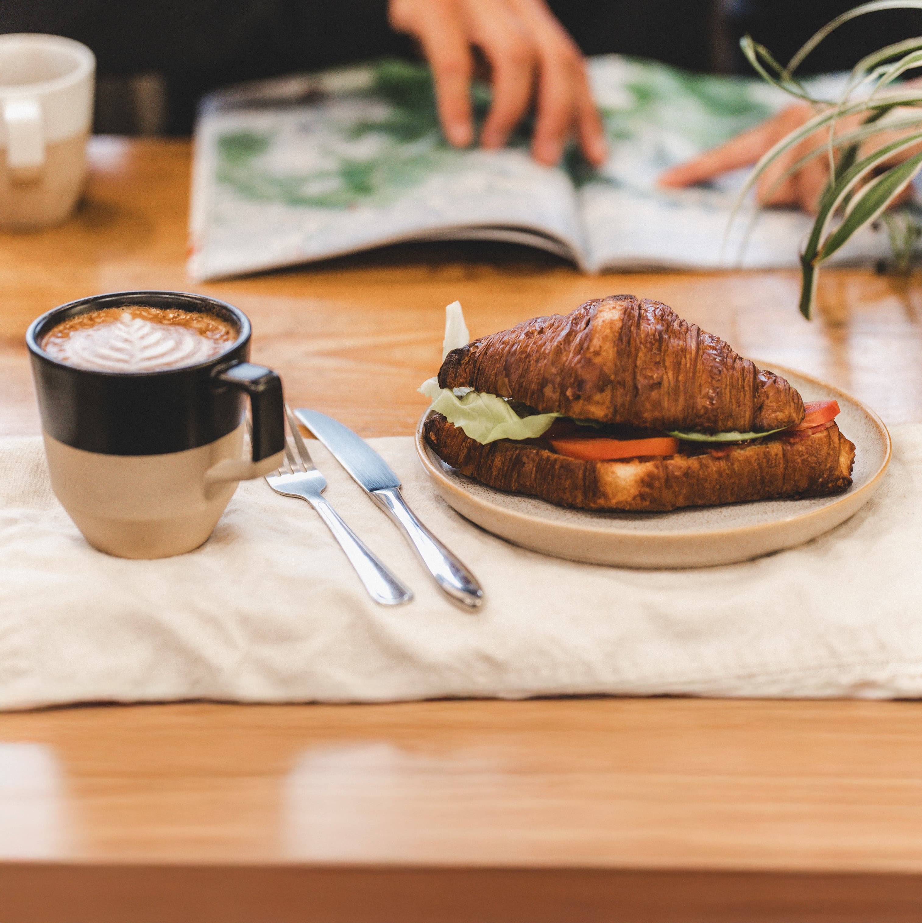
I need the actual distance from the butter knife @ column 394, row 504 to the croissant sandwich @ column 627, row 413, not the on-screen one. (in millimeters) about 109mm
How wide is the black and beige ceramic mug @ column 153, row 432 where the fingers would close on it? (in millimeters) about 103mm
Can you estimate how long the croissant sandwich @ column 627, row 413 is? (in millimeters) about 177mm
